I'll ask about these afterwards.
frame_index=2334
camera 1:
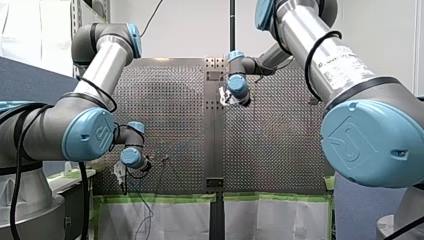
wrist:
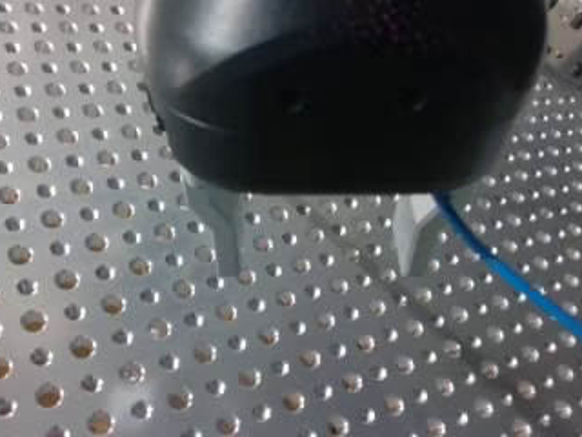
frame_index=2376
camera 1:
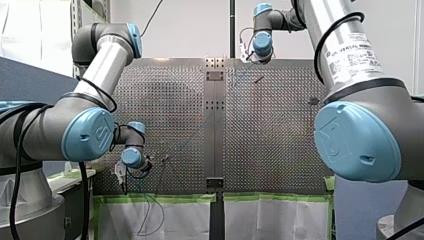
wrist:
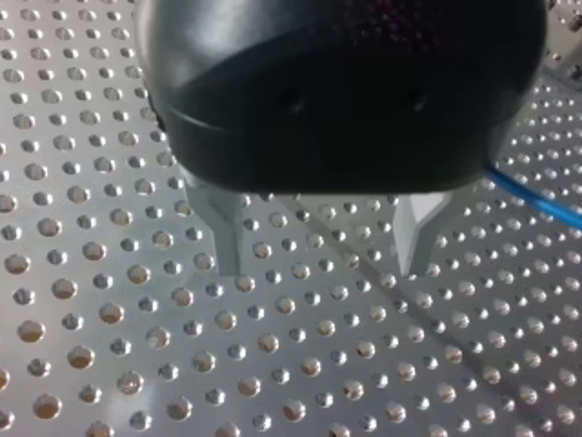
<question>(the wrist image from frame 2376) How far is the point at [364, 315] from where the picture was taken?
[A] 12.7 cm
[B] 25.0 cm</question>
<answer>[B]</answer>
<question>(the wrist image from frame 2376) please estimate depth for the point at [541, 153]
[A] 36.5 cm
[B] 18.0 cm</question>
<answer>[A]</answer>
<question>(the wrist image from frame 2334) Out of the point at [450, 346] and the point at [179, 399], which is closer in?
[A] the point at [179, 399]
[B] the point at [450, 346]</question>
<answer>[A]</answer>
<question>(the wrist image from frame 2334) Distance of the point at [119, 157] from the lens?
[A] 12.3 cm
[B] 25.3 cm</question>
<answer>[B]</answer>
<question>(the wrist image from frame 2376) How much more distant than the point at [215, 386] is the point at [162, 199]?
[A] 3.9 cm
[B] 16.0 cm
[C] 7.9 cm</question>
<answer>[A]</answer>
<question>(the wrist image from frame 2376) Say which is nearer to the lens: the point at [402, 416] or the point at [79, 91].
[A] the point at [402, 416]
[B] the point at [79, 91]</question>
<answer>[A]</answer>
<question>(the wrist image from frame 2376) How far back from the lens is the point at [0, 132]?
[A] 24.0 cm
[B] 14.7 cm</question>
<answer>[A]</answer>
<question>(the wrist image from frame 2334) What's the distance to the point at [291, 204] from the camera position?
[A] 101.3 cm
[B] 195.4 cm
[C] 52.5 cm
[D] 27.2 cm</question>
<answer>[D]</answer>
